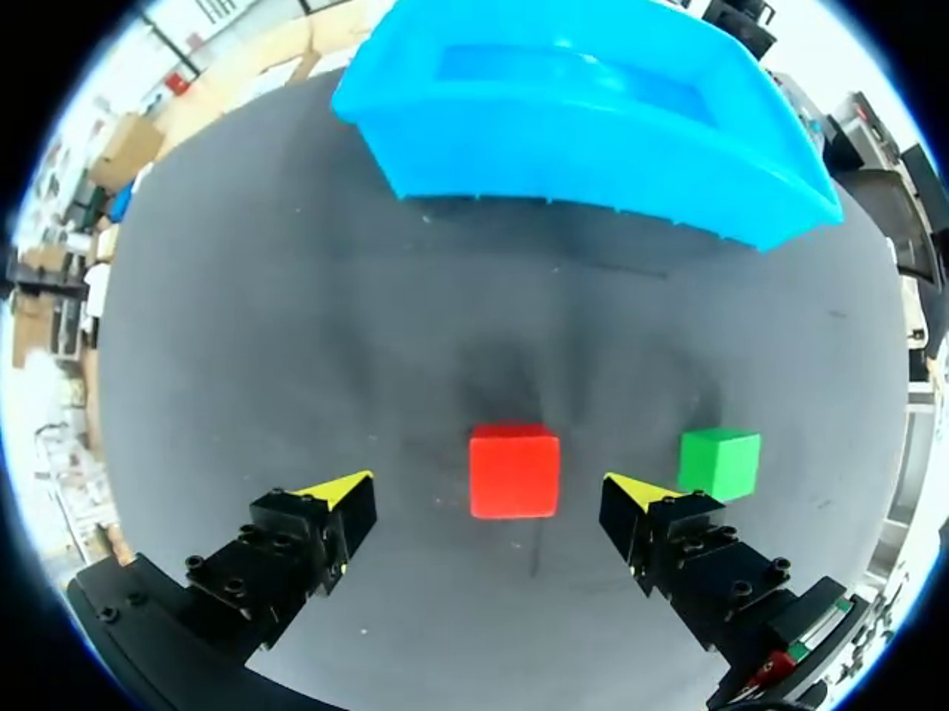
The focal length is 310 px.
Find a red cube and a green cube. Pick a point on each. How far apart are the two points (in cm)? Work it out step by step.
Red cube: pixel (512, 458), depth ≈ 10.0 cm
Green cube: pixel (716, 458), depth ≈ 10.1 cm
Gap across the image ≈ 8.8 cm
Depth gap = 10.1 − 10.0 = 0.1 cm
Total distance = √(gap across the image² + depth gap²) = √(8.8² + 0.1²) = 8.8 cm
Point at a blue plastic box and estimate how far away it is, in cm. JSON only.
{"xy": [620, 119], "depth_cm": 6.8}
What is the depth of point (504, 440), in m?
0.101
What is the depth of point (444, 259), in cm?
13.2
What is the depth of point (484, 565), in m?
0.126
